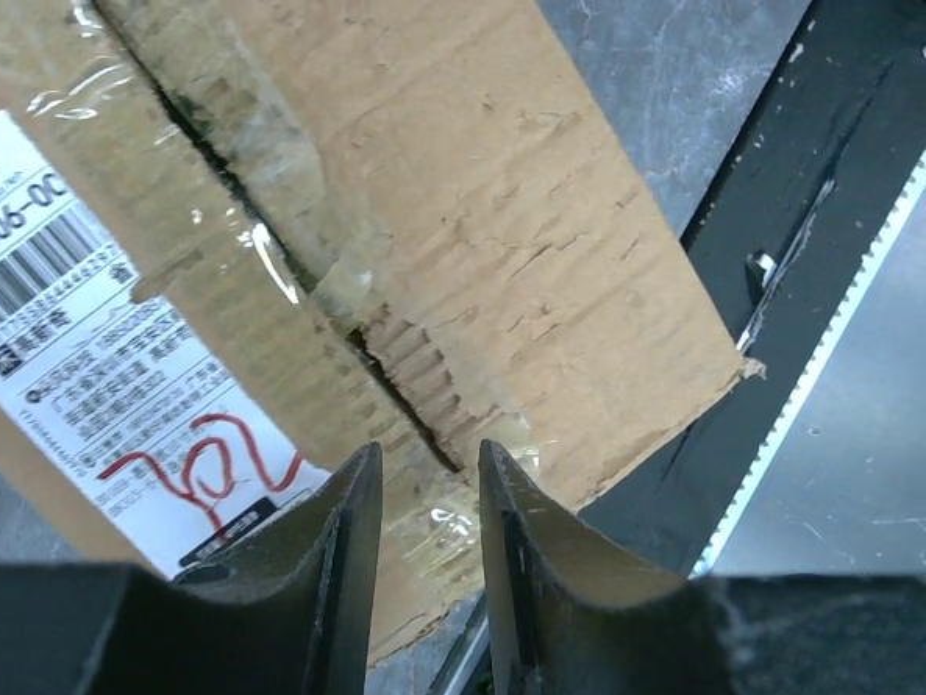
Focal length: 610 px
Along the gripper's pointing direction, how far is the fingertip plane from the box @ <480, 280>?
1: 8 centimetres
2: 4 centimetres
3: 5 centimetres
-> 3
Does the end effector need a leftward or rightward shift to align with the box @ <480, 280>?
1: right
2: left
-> 1
